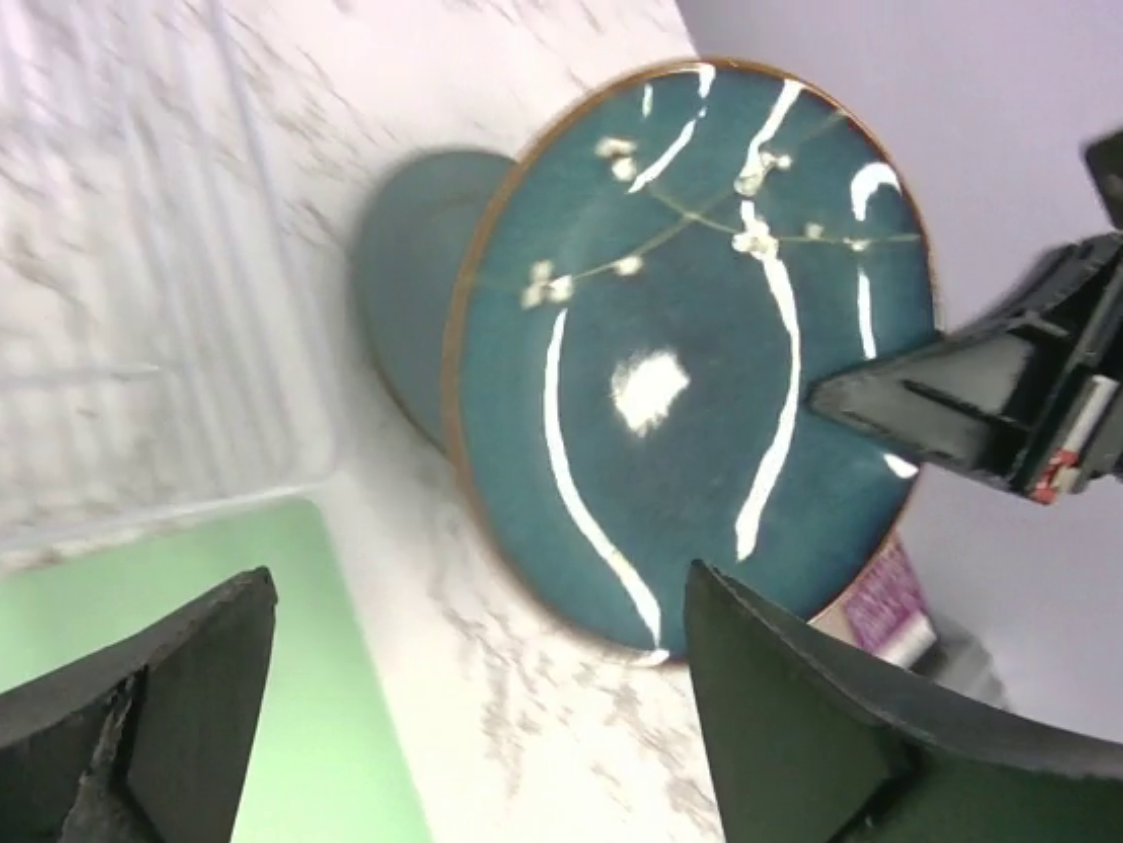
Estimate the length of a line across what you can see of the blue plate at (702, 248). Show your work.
True size ≈ 20.4 cm
Edge pixels: (648, 650), (726, 61)
Apparent size = √((726 − 648)² + (650 − 61)²) = 594 px
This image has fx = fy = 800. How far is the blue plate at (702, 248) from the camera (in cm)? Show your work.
Depth = focal length × true size ÷ apparent size = 800 × 20.4 ÷ 594 = 27.5 cm
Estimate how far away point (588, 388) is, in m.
0.281
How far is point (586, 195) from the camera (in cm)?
26.0
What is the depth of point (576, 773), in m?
0.442
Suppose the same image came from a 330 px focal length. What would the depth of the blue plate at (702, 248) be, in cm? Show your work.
Depth = focal length × true size ÷ apparent size = 330 × 20.4 ÷ 594 = 11.3 cm
